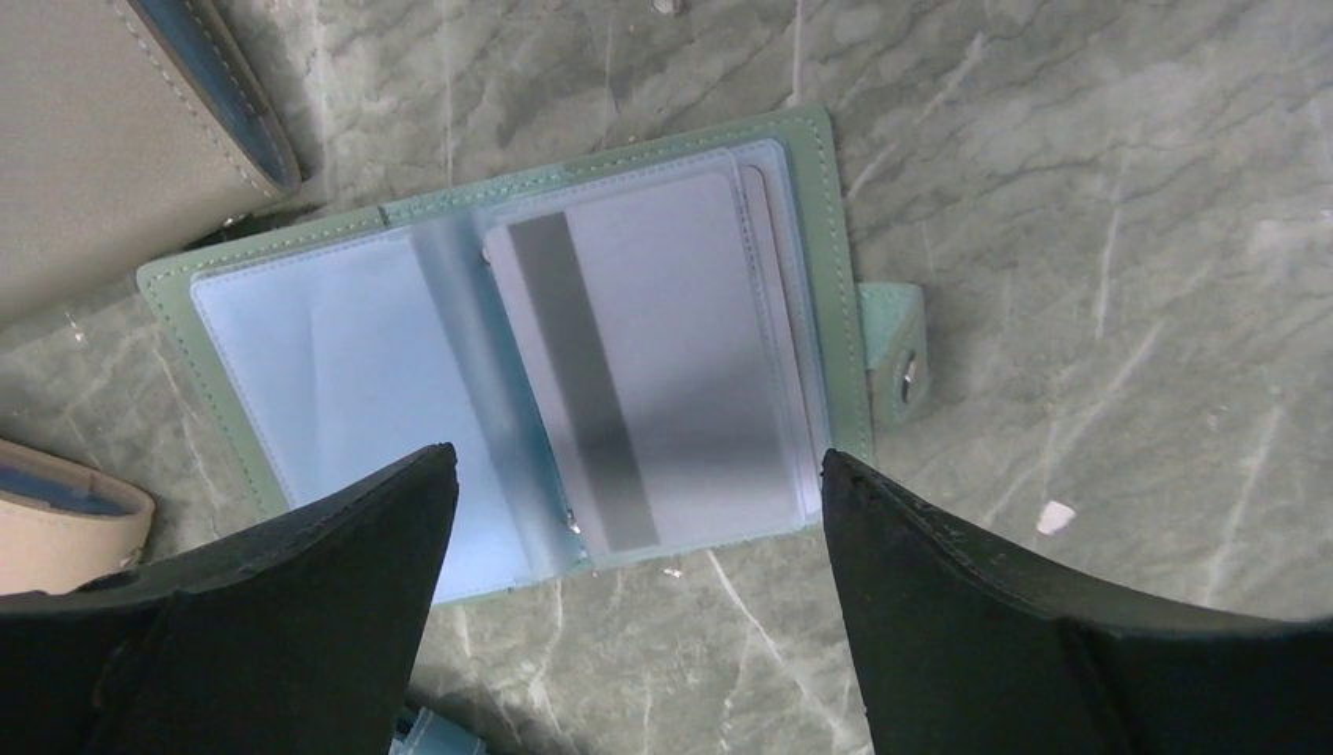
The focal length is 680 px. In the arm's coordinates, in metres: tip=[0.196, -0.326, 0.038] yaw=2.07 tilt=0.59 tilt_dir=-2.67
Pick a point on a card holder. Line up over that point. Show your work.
Card holder: at (368, 331)
Where the gripper would land: (638, 436)
Error right in the image ~ -0.062 m
Error up in the image ~ 0.026 m
Image right, in the arm's axes = (cos(yaw), sin(yaw)) = (cos(2.07), sin(2.07)) = (-0.479, 0.878)
Image up, in the arm's axes = (-sin(yaw), cos(yaw)) = (-0.878, -0.479)
Move = error right * image right + error up * image up = -0.062 * (-0.479, 0.878) + 0.026 * (-0.878, -0.479) = (0.007, -0.067) m
New position = tip + move = (0.196, -0.326) + (0.007, -0.067) = (0.203, -0.393) m
Length of the move = sqrt(0.007**2 + (-0.067)**2) = 0.067 m
Lined up before the move (within 0.02 m)? 0.067 >= 0.02, so no
